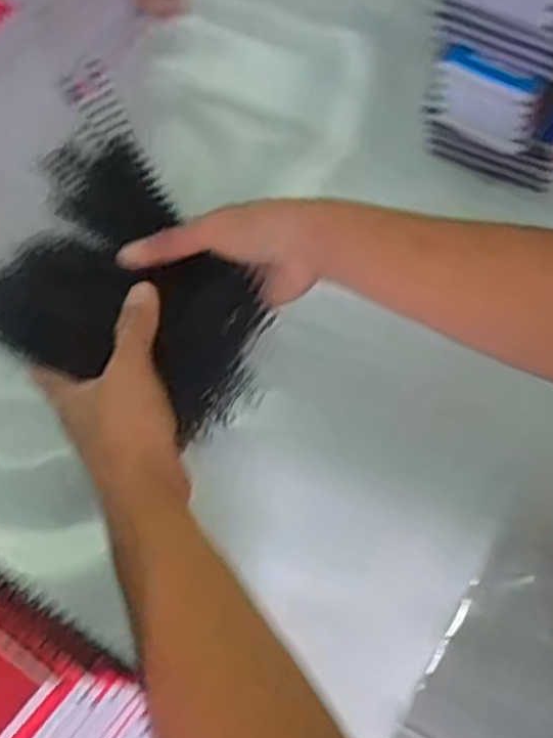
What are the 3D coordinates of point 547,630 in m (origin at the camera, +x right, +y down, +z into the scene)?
(0.189, 0.183, 0.485)

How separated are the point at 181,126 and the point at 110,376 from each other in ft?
1.582

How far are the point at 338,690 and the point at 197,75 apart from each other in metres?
0.615

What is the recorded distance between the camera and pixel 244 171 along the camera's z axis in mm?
807

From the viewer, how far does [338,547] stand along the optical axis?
1.773 feet

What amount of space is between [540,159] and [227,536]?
0.422m

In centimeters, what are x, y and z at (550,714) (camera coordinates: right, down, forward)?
(18.0, 22.8, 45.1)

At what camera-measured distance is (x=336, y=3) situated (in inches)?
34.54

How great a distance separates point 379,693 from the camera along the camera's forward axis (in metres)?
0.481

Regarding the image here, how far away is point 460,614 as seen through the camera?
494mm

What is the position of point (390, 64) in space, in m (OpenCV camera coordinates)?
(0.130, -0.324, 0.845)

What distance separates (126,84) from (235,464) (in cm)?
43.6

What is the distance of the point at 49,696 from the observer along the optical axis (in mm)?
241

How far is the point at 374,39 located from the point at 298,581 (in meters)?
0.621

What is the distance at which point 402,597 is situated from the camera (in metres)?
0.522

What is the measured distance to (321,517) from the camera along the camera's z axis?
54.8cm

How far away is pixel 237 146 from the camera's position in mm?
809
